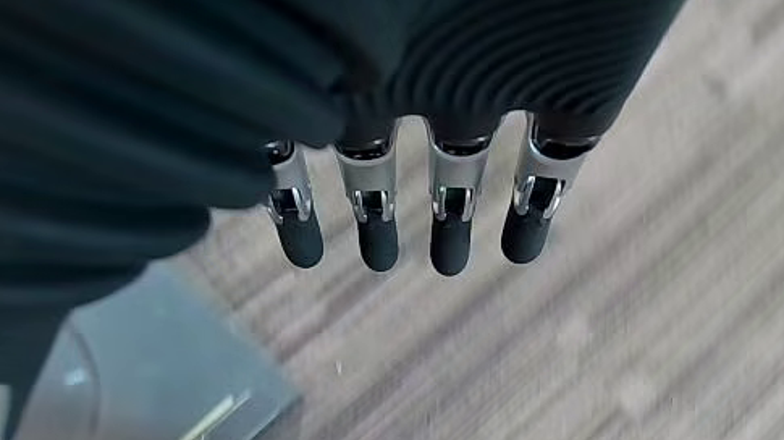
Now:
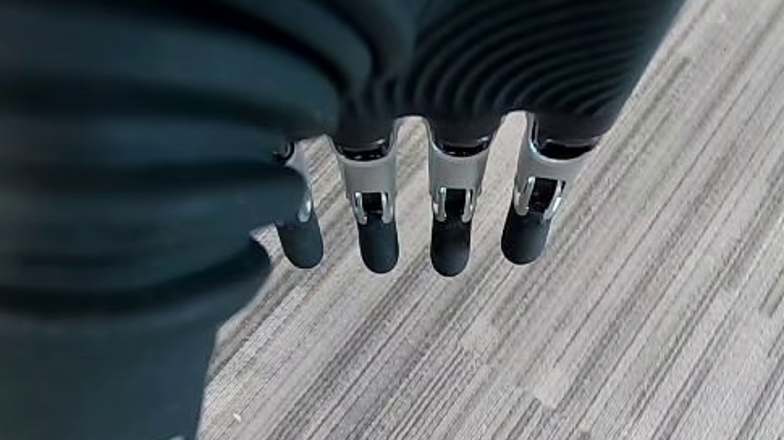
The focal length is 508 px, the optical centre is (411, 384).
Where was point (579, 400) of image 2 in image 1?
[665, 417]
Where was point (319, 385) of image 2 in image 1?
[416, 356]
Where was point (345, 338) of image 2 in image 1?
[447, 316]
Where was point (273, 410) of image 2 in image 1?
[371, 369]
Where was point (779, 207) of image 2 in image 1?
out of view
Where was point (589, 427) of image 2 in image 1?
out of view
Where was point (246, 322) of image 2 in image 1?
[361, 285]
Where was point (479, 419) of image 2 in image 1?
[562, 416]
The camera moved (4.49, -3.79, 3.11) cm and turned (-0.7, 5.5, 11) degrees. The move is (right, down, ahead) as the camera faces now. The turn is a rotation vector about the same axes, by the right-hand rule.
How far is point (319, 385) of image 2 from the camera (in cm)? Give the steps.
In image 1: (416, 356)
Lens distortion: small
With the camera's turn undone = (416, 356) rotated by (0.7, -5.5, -11) degrees = (361, 354)
Parallax in x = 361 - 319 = 42 px
Pixels from centre = 361 - 411 = -50 px
Depth = (focal length * move right - pixels from centre * move ahead) / parallax = (508 * 4.49 - (-50) * 3.11) / 42 = (2280.92 - (-155.5)) / 42 = 2436.42 / 42 = 58.0 cm
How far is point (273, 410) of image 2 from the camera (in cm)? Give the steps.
In image 1: (371, 369)
Lens distortion: small
With the camera's turn undone = (371, 369) rotated by (0.7, -5.5, -11) degrees = (319, 375)
Parallax in x = 319 - 273 = 46 px
Pixels from centre = 319 - 411 = -92 px
Depth = (focal length * move right - pixels from centre * move ahead) / parallax = (508 * 4.49 - (-92) * 3.11) / 46 = (2280.92 - (-286.12)) / 46 = 2567.04 / 46 = 55.8 cm
